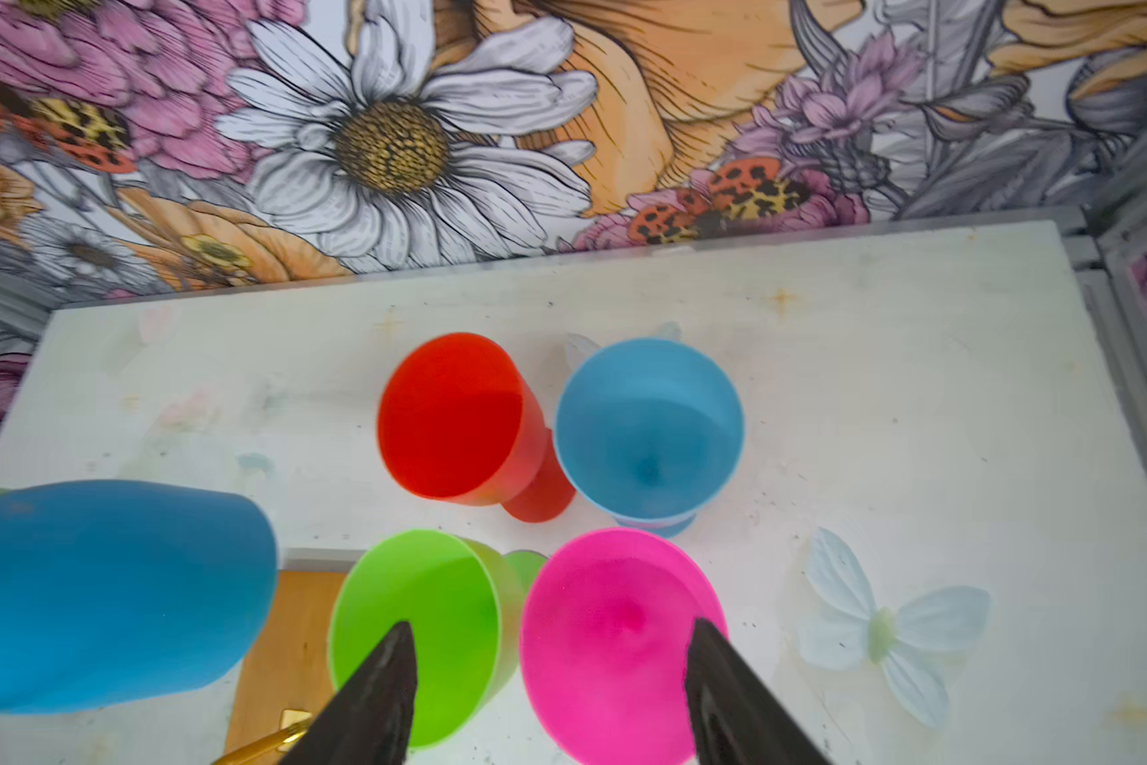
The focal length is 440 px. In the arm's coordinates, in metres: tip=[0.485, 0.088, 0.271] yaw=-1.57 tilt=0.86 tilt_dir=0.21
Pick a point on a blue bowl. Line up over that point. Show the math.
Blue bowl: pixel (101, 589)
Where the gripper would land: (628, 592)
Gap right in the image ≈ -0.152 m
Gap up in the image ≈ 0.009 m
Image right, in the arm's axes = (cos(yaw), sin(yaw)) = (cos(-1.57), sin(-1.57)) = (0.001, -1.000)
Image up, in the arm's axes = (-sin(yaw), cos(yaw)) = (1.000, 0.001)
Move = gap right × image right + gap up × image up = -0.152 × (0.001, -1.000) + 0.009 × (1.000, 0.001) = (0.009, 0.152) m
Goal = tip + move = (0.485, 0.088) + (0.009, 0.152) = (0.494, 0.240) m
Length of the move = √(0.009² + 0.152²) = 0.152 m
Lined up before the move (within 0.02 m)? 0.152 ≥ 0.02, so no
